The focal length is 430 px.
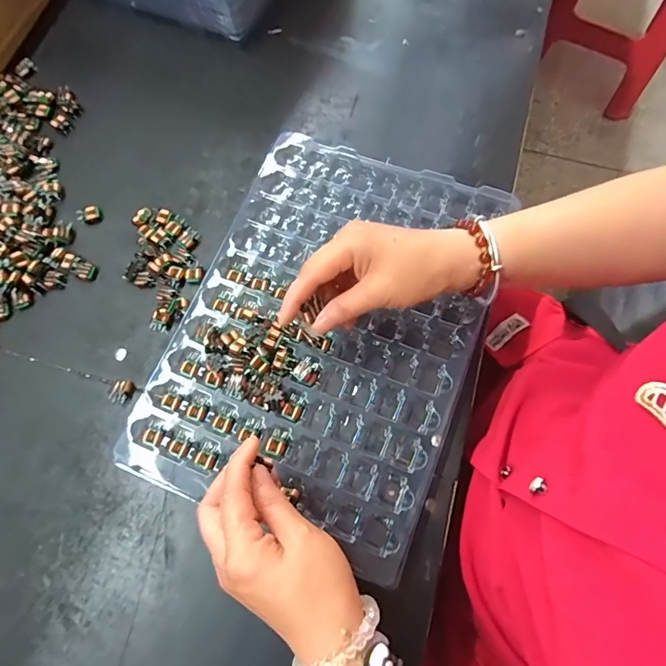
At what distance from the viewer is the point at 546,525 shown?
0.781ft

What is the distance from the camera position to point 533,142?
1221mm

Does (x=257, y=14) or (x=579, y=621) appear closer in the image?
(x=579, y=621)

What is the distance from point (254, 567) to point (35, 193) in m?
0.410

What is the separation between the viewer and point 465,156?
16.15 inches

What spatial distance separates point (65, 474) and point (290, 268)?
0.835 ft

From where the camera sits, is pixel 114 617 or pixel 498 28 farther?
pixel 498 28

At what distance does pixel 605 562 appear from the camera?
188 mm

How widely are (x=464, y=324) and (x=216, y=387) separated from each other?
0.694ft

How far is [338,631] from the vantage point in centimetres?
22.4

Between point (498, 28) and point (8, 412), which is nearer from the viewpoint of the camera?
point (8, 412)

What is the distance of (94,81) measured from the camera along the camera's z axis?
471mm

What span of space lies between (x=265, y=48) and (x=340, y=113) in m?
0.128

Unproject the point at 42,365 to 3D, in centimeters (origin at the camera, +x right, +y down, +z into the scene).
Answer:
(-26.0, 2.9, 38.0)

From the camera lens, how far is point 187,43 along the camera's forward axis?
19.11 inches

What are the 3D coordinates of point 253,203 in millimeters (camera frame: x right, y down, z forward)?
(-75, -122, 400)

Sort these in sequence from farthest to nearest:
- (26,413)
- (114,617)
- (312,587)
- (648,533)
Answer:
(26,413), (114,617), (312,587), (648,533)

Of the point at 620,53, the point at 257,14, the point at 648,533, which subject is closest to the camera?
the point at 648,533

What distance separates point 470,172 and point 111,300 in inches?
14.12

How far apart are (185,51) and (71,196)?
21.2cm

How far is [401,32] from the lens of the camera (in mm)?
476

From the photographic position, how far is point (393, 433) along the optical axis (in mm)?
340

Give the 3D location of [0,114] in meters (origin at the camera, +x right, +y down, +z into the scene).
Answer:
(-0.353, -0.232, 0.452)
